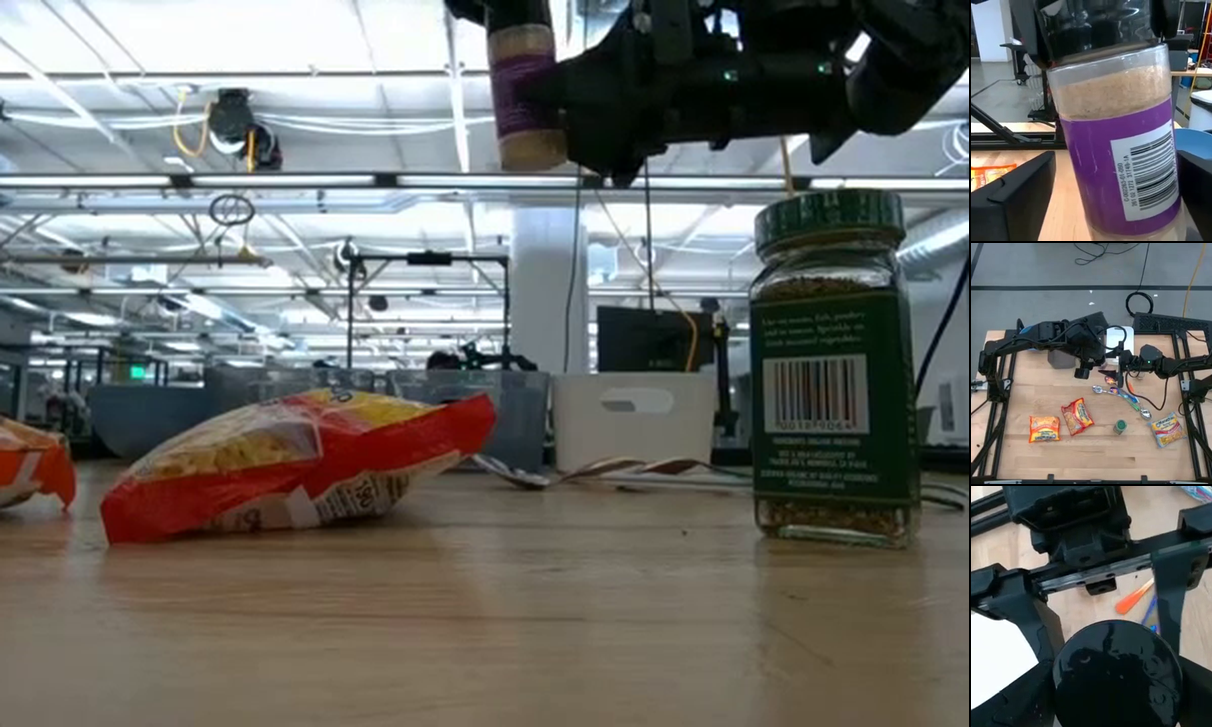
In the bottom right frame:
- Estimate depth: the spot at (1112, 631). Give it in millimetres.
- 90 millimetres.
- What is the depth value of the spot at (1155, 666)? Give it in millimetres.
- 86 millimetres.
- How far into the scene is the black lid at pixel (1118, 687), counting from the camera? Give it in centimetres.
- 8.7 centimetres.
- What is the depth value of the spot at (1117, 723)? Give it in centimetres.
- 8.6 centimetres.
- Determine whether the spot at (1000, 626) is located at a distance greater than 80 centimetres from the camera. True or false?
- False.
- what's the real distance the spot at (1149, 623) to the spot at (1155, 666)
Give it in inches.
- 13.3 inches.
